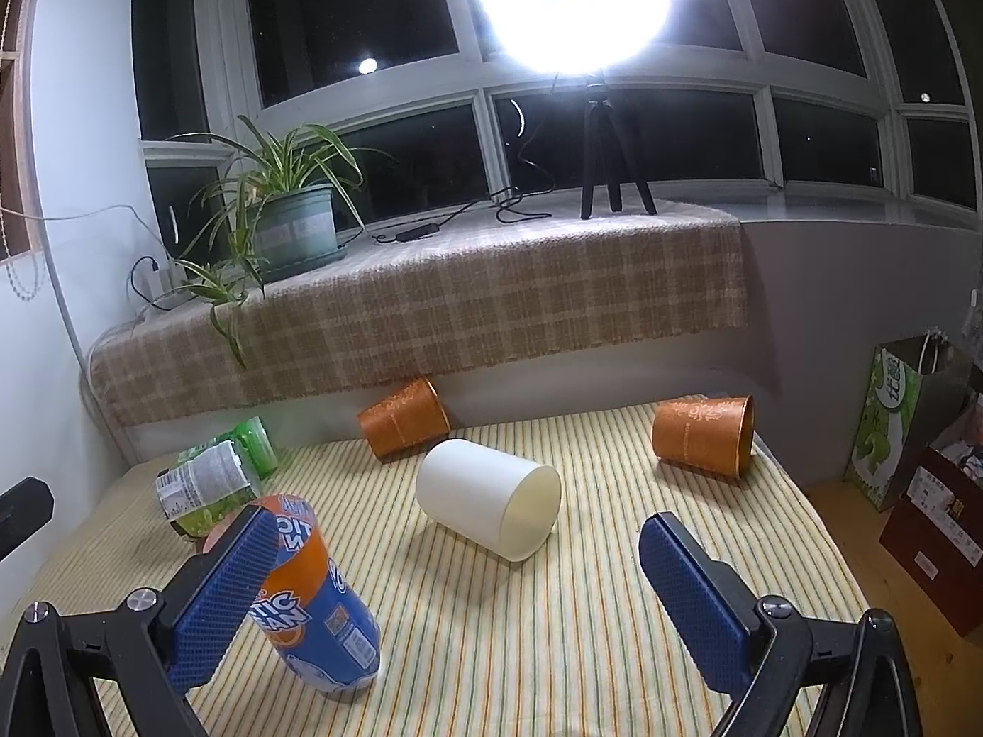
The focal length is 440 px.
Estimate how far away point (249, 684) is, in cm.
22.4
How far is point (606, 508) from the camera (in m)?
0.334
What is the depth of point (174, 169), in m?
0.826
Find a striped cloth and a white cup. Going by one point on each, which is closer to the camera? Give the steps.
Striped cloth: at (593, 669), depth ≈ 20.8 cm
White cup: at (487, 499), depth ≈ 28.3 cm
Comparison: 20.8 < 28.3
Answer: striped cloth
